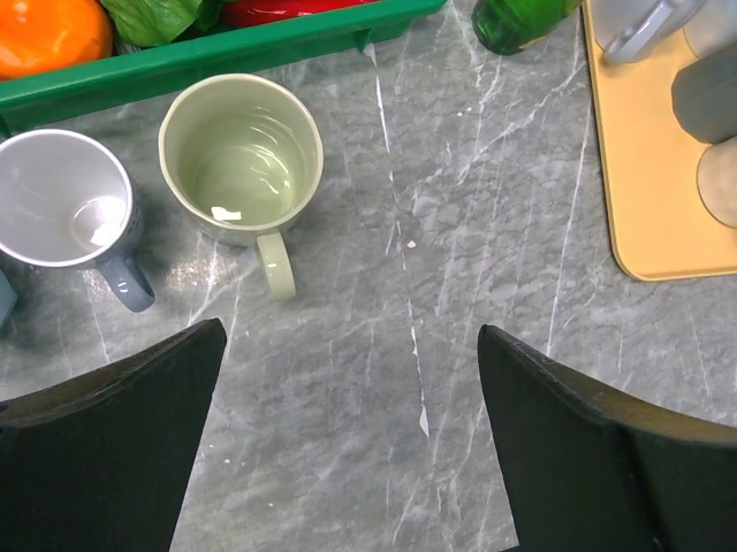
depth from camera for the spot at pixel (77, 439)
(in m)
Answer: Roughly 0.076 meters.
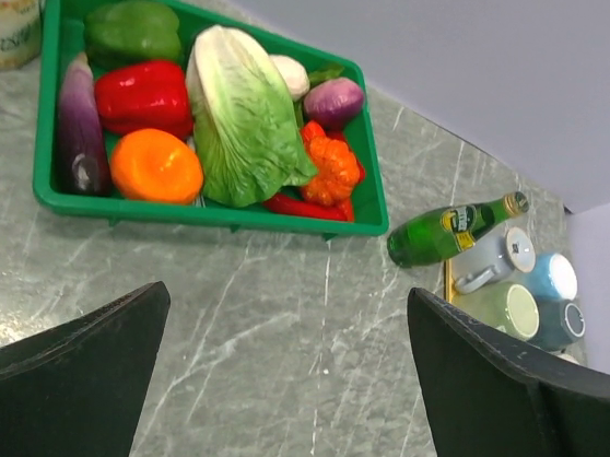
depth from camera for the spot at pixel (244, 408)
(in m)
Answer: Roughly 0.420 meters.
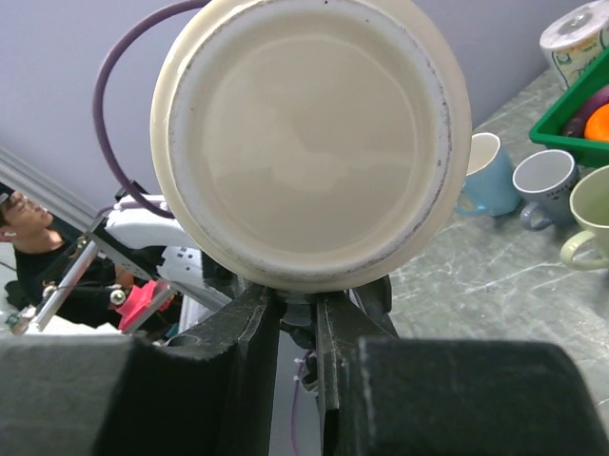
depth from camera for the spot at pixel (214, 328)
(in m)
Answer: Roughly 0.082 meters.
